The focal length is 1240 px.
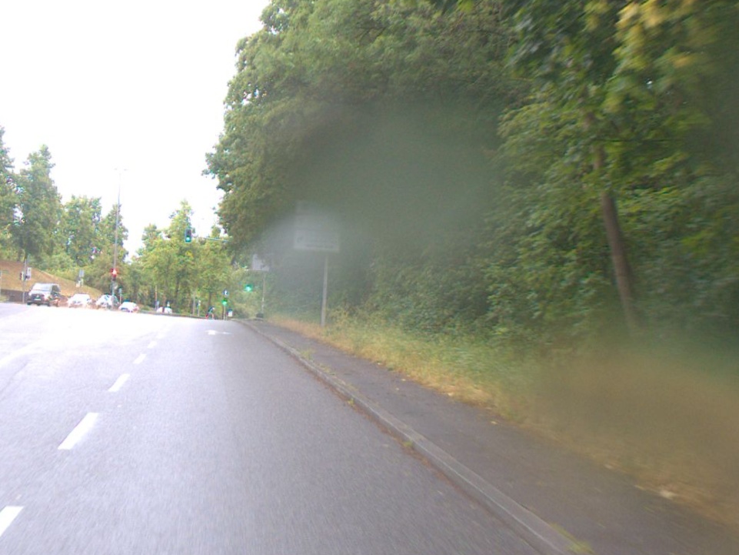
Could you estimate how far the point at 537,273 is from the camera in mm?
20079

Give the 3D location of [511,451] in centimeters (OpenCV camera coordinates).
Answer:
(123, 143, 1091)

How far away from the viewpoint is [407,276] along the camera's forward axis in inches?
1055

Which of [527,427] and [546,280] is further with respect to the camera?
[546,280]

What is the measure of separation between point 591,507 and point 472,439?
3.34 m

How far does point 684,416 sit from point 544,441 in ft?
4.09

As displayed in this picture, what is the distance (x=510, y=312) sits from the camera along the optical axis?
67.9 ft

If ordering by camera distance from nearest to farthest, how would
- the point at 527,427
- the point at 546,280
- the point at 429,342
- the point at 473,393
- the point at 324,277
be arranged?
the point at 527,427 < the point at 473,393 < the point at 546,280 < the point at 429,342 < the point at 324,277

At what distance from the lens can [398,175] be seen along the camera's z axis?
89.9 feet

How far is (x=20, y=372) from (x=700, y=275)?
10.4 m

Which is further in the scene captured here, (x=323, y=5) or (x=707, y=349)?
(x=323, y=5)

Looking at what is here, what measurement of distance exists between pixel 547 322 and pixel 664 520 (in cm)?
1274

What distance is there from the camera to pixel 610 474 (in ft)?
31.4

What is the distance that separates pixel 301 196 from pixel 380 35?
14.6m

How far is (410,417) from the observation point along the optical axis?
529 inches

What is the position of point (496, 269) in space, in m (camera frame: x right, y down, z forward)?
(2.10, -0.12, 20.95)

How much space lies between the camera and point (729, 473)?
28.4 feet

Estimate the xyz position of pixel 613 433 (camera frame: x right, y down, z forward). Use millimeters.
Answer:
(2104, 1293, 11017)

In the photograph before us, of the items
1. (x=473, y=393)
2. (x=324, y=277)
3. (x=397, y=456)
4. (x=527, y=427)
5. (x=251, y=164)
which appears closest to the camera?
(x=397, y=456)

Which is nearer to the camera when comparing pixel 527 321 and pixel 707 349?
pixel 707 349

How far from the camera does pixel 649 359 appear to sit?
14.4 meters

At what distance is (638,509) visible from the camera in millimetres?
8316

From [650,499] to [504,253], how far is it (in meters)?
14.2
